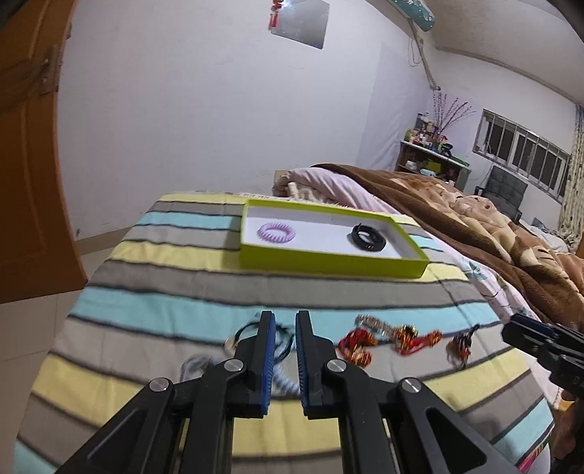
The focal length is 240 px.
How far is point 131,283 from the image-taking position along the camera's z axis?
0.232 meters

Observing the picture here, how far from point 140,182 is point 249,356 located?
4.201ft

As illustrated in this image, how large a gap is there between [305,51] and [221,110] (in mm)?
677

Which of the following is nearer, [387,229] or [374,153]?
[387,229]

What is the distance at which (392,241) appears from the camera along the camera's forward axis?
1.443 feet

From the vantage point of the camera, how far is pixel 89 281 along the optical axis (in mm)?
215

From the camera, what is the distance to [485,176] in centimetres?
192.8

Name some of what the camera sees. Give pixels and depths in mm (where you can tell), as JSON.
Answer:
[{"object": "lime-green box", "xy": [330, 261], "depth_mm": 305}, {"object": "striped blanket", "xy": [171, 287], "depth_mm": 242}, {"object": "purple coil hair tie", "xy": [276, 232]}, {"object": "black band", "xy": [367, 237]}]

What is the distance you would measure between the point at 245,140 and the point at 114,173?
0.746 meters

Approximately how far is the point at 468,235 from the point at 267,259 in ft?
2.396

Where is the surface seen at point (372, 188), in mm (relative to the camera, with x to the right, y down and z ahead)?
(263, -161, 761)

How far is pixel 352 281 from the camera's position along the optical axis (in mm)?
312

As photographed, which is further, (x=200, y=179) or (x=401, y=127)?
(x=401, y=127)

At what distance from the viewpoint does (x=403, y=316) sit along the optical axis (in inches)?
10.47

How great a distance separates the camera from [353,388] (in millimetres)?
62

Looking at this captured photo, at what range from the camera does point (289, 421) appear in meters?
0.144

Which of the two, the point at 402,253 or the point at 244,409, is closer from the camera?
the point at 244,409

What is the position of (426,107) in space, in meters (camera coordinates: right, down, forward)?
(1.574, -1.547, 2.242)
